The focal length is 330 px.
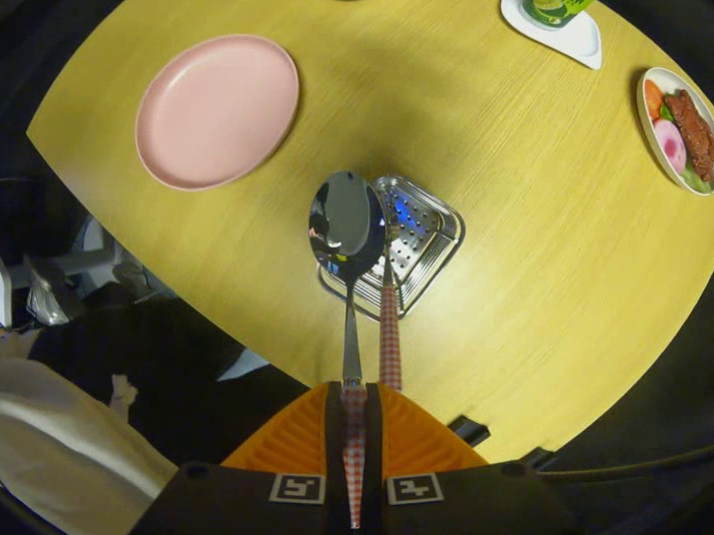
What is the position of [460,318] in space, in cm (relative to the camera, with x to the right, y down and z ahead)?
(10.5, 6.0, 31.6)

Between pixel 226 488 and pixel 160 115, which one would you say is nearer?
pixel 226 488

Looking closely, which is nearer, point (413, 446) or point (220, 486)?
point (220, 486)

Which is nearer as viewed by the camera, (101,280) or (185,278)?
(185,278)

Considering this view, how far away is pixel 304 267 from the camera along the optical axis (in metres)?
0.327

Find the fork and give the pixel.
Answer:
(389, 329)

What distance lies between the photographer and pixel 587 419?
32.8 cm

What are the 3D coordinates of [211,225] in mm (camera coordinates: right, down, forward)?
(-158, -52, 328)

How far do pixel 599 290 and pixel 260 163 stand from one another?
1.307 ft

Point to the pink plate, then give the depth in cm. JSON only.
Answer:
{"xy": [217, 111], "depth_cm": 29.6}

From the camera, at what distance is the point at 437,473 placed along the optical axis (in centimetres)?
6.7

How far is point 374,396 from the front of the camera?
0.128 meters

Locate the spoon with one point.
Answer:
(348, 224)

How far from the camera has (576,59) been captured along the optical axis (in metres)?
0.240

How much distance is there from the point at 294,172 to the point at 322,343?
8.14 inches

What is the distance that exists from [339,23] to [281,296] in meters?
0.361

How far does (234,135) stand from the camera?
300mm

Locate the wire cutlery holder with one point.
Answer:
(422, 239)

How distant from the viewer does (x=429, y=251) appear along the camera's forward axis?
30.0cm

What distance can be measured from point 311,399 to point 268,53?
14.29 inches

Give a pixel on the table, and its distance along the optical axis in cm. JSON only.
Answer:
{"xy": [560, 268], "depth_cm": 29.7}

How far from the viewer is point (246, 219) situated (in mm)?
322
